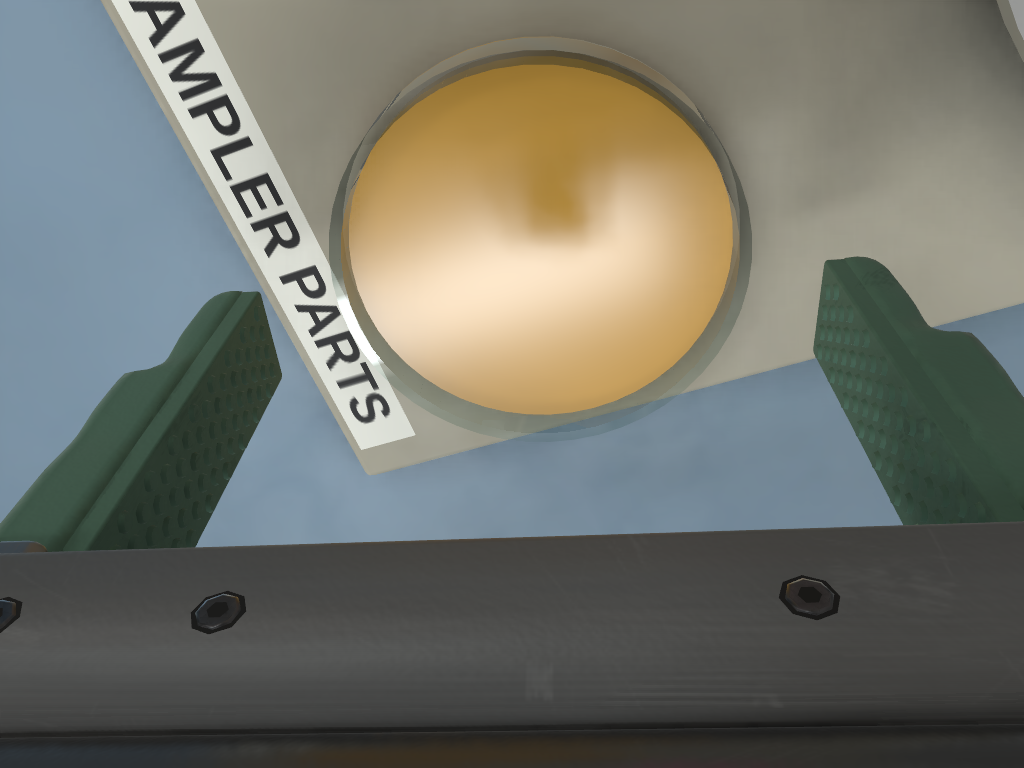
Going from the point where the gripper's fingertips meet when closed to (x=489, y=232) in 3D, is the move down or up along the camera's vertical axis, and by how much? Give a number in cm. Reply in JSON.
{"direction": "up", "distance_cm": 2.1}

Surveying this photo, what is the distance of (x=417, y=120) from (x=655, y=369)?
0.260 ft

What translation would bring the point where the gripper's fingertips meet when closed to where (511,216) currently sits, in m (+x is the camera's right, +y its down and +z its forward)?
(-0.005, -0.024, 0.019)

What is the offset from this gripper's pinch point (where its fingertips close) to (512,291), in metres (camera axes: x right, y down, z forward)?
(-0.005, -0.009, 0.028)

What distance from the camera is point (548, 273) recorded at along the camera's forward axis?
0.619 feet

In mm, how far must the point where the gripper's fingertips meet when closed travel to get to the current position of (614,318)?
36

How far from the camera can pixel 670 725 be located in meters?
0.062

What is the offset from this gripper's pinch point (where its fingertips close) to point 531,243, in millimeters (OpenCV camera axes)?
(-1, -19, 22)

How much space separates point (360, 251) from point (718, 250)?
0.079m

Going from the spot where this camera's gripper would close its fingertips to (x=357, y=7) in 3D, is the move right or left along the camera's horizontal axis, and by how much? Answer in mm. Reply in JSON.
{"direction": "left", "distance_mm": 36}

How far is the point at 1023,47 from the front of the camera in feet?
0.465

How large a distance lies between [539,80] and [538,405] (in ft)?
0.254

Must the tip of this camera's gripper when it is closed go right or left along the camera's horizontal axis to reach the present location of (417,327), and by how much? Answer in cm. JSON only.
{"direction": "left", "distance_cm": 2.7}

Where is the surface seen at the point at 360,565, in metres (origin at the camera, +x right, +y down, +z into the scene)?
(-0.014, 0.017, 0.077)

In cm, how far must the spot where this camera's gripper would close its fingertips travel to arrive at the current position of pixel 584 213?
3.2

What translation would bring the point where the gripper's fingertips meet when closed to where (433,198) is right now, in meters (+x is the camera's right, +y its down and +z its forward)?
(-0.022, -0.028, 0.017)

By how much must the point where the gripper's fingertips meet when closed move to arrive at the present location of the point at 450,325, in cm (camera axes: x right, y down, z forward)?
(-2.0, -0.1, 3.4)

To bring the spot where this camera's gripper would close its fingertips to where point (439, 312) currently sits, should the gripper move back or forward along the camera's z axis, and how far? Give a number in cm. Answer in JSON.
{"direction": "forward", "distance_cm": 3.2}

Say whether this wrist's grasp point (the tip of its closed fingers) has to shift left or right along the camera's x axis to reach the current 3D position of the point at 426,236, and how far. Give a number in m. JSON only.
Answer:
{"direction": "left", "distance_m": 0.024}

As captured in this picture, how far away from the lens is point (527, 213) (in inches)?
7.14
